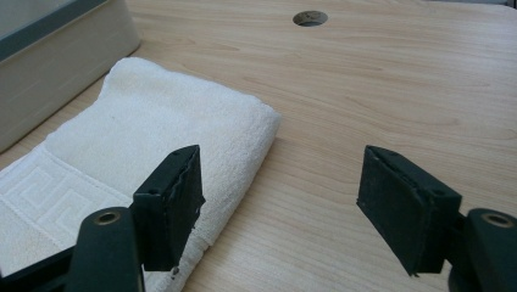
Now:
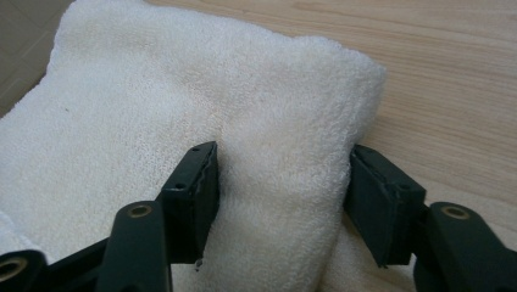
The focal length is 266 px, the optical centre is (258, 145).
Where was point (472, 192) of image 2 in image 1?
[314, 173]
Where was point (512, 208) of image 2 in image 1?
[329, 179]
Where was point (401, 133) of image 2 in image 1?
[288, 147]
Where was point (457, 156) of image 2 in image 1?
[311, 158]
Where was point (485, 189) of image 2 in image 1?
[320, 172]
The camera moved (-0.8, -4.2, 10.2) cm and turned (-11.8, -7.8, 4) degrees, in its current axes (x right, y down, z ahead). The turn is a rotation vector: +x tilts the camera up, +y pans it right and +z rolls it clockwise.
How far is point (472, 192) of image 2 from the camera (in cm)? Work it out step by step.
Same point in image 1: (314, 173)
Lens distortion: small
Corrected for the turn = (314, 173) rotated by (11.8, 7.8, -4) degrees = (353, 113)
Parallax in x = 353 - 472 = -119 px
Pixels from centre = 353 - 258 = 95 px
Depth = (focal length * move right - pixels from centre * move ahead) / parallax = (266 * (-0.8) - 95 * 10.2) / (-119) = (-212.8 - 969) / (-119) = -1181.8 / (-119) = 9.9 cm
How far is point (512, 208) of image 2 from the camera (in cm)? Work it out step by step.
Same point in image 1: (329, 179)
Lens distortion: small
Corrected for the turn = (329, 179) rotated by (11.8, 7.8, -4) degrees = (370, 118)
Parallax in x = 370 - 512 = -142 px
Pixels from centre = 370 - 258 = 112 px
Depth = (focal length * move right - pixels from centre * move ahead) / parallax = (266 * (-0.8) - 112 * 10.2) / (-142) = (-212.8 - 1142.4) / (-142) = -1355.2 / (-142) = 9.5 cm
